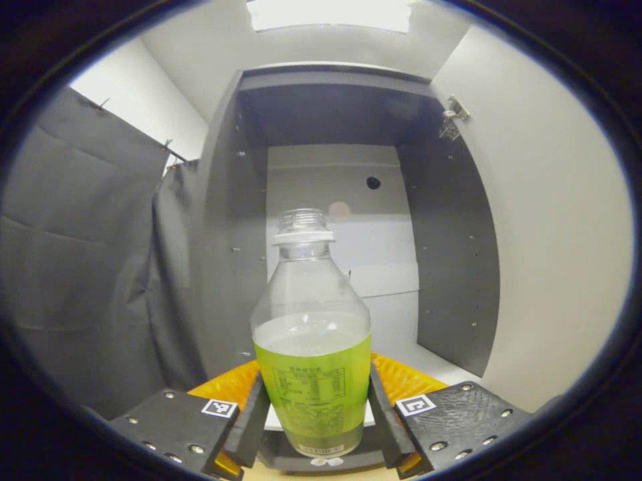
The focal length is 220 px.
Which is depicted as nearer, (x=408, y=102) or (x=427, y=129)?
(x=408, y=102)

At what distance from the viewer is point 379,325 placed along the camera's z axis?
485 millimetres

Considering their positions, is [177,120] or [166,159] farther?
[177,120]

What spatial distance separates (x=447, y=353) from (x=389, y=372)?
1.268 ft

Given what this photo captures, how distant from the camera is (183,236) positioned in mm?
845

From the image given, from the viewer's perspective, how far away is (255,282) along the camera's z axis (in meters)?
0.380

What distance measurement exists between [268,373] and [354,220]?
1.600 feet

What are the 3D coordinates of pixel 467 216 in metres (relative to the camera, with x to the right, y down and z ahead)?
(0.261, -0.048, 0.315)

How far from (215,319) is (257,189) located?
12.92 inches

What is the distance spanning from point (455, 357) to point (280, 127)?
0.706 metres

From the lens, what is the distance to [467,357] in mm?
270

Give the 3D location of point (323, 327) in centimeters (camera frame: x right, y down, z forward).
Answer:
(0.1, 4.3, 8.6)

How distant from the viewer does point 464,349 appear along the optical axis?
0.936 feet

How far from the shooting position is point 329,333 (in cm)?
8.4

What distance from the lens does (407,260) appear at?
0.524 m

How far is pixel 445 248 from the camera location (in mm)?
392

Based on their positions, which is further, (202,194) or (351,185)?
(351,185)
